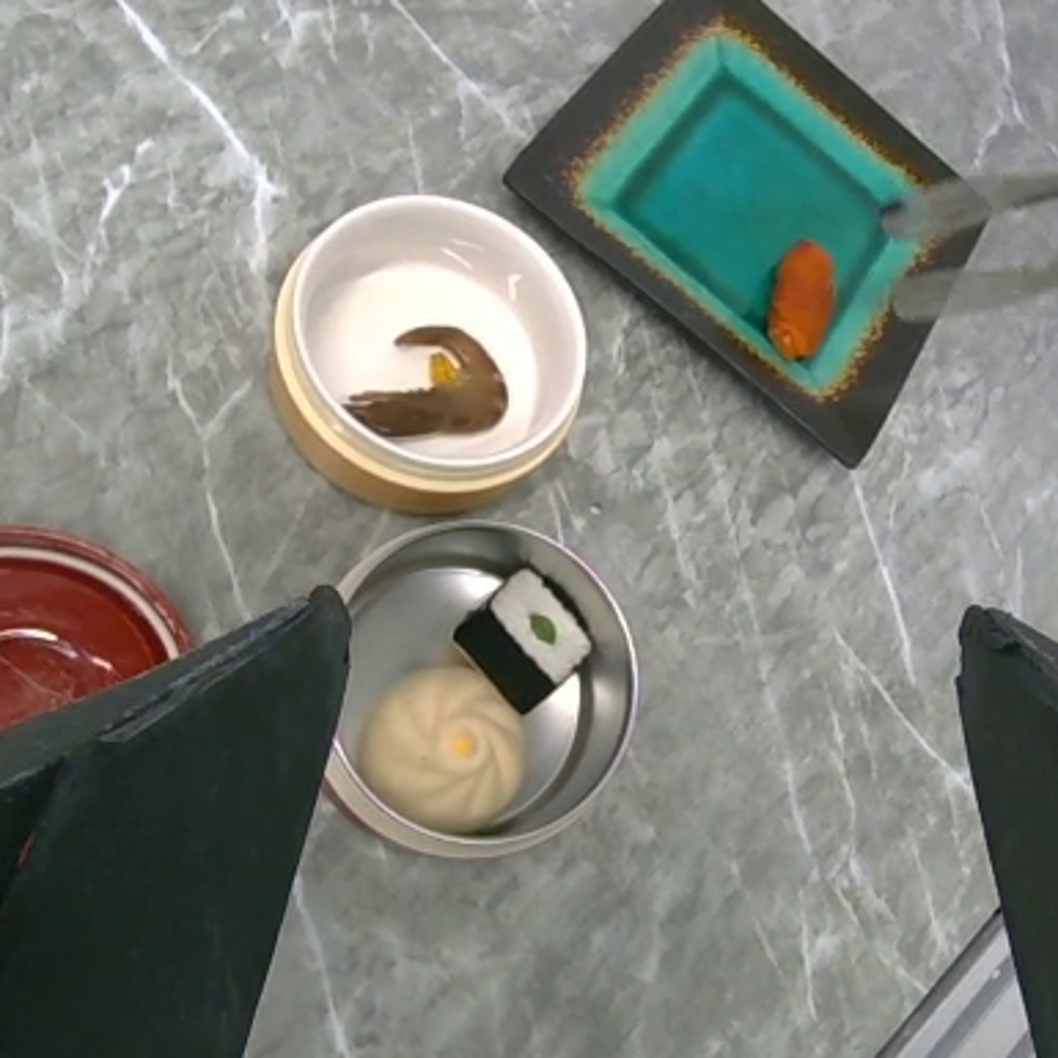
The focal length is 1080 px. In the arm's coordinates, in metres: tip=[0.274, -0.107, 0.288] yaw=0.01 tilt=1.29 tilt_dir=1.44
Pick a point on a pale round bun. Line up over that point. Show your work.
Pale round bun: pixel (441, 751)
Going straight down, the gripper lands at: (368, 793)
Error right in the picture ≈ 0.023 m
Error up in the picture ≈ 0.015 m
Picture right, in the arm's axes = (cos(yaw), sin(yaw)) = (cos(0.01), sin(0.01)) = (1.000, 0.010)
Picture up, in the arm's axes = (-sin(yaw), cos(yaw)) = (-0.010, 1.000)
Move = error right × picture right + error up × picture up = 0.023 × (1.000, 0.010) + 0.015 × (-0.010, 1.000) = (0.023, 0.015) m
Goal = tip + move = (0.274, -0.107) + (0.023, 0.015) = (0.297, -0.092) m
Length of the move = √(0.023² + 0.015²) = 0.027 m
Lined up before moving (within 0.02 m)? 0.027 ≥ 0.02, so no
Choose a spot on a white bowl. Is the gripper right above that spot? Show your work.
White bowl: pixel (416, 259)
Going straight down, the gripper lands at: (368, 793)
Error right in the picture ≈ -0.003 m
Error up in the picture ≈ 0.207 m
Picture right, in the arm's axes = (cos(yaw), sin(yaw)) = (cos(0.01), sin(0.01)) = (1.000, 0.010)
Picture up, in the arm's axes = (-sin(yaw), cos(yaw)) = (-0.010, 1.000)
Move = error right × picture right + error up × picture up = -0.003 × (1.000, 0.010) + 0.207 × (-0.010, 1.000) = (-0.005, 0.207) m
Goal = tip + move = (0.274, -0.107) + (-0.005, 0.207) = (0.269, 0.100) m
Length of the move = √((-0.005)² + 0.207²) = 0.207 m
Lined up (within 0.02 m)? 0.207 ≥ 0.02, so no
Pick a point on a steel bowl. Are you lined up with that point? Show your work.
Steel bowl: pixel (416, 586)
Going straight down, the gripper lands at: (368, 793)
Error right in the picture ≈ 0.014 m
Error up in the picture ≈ 0.078 m
Picture right, in the arm's axes = (cos(yaw), sin(yaw)) = (cos(0.01), sin(0.01)) = (1.000, 0.010)
Picture up, in the arm's axes = (-sin(yaw), cos(yaw)) = (-0.010, 1.000)
Move = error right × picture right + error up × picture up = 0.014 × (1.000, 0.010) + 0.078 × (-0.010, 1.000) = (0.013, 0.078) m
Goal = tip + move = (0.274, -0.107) + (0.013, 0.078) = (0.287, -0.029) m
Length of the move = √(0.013² + 0.078²) = 0.079 m
Lined up (within 0.02 m)? 0.079 ≥ 0.02, so no
